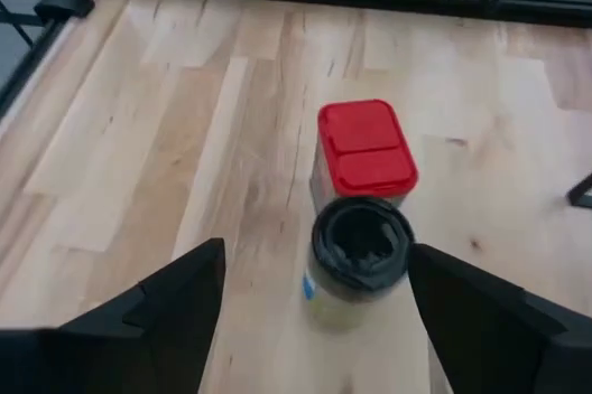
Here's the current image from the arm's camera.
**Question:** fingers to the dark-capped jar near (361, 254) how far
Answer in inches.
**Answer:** around 1.8 in

